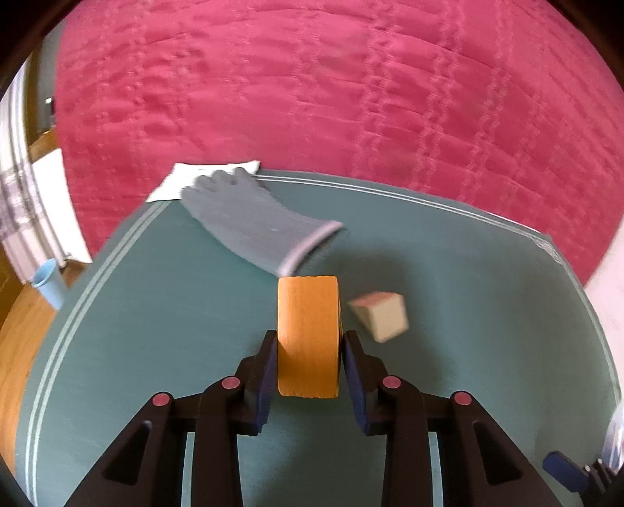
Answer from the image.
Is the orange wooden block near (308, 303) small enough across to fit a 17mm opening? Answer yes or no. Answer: no
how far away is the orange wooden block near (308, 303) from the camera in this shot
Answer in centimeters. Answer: approximately 11.0cm
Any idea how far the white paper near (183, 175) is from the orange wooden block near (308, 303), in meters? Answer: approximately 0.318m
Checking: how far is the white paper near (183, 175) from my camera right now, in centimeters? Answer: approximately 30.3cm
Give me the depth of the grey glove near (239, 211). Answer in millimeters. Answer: approximately 221mm
